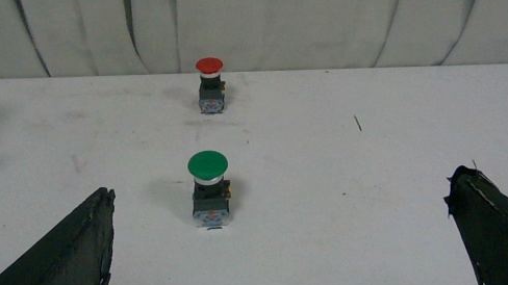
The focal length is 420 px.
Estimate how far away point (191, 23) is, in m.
0.65
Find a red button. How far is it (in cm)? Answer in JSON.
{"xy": [207, 66], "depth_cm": 58.0}
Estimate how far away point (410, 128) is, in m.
0.57
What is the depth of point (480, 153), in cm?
52.1
